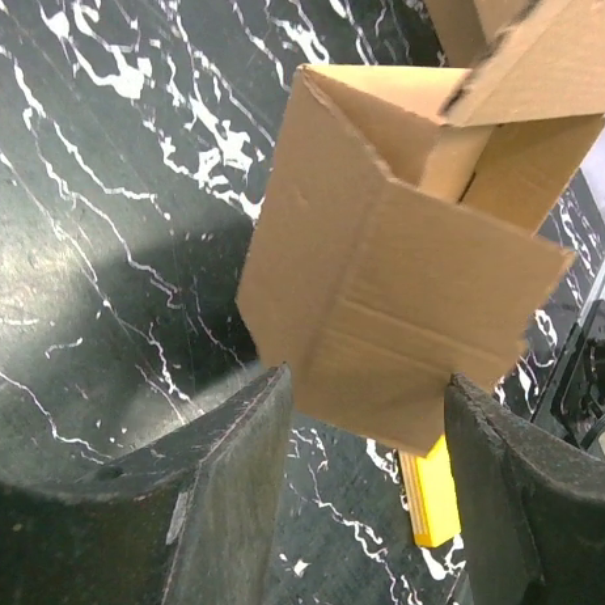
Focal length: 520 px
- lateral gap to the yellow block at pixel (428, 481): Right by 0.03m
- depth reading for the box at pixel (400, 269): 0.13m
- estimated depth of the yellow block at pixel (428, 481): 0.28m
- hand lateral shift for the box at pixel (400, 269): Right by 0.01m
